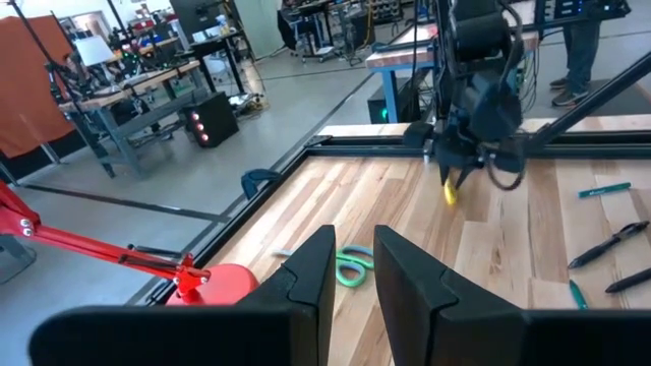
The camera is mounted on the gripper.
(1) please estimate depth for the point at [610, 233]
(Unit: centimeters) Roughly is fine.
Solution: 45 centimeters
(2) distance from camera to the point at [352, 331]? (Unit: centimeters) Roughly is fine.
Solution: 42 centimeters
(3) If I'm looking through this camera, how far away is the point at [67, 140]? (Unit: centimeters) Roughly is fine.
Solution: 489 centimeters
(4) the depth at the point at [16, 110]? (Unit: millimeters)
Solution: 4333 millimeters
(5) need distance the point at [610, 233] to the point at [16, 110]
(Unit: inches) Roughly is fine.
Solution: 238 inches
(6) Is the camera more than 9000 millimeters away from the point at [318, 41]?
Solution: nope
